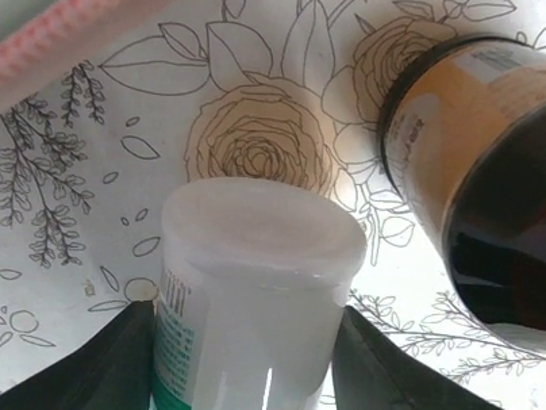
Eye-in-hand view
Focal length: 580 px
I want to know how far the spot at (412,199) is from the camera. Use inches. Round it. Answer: approximately 5 in
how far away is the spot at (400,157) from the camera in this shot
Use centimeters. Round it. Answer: approximately 12 cm
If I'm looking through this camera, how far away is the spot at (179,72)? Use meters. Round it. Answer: approximately 0.14 m
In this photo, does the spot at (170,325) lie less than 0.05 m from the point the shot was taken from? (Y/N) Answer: N
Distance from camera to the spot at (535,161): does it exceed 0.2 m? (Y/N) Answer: N
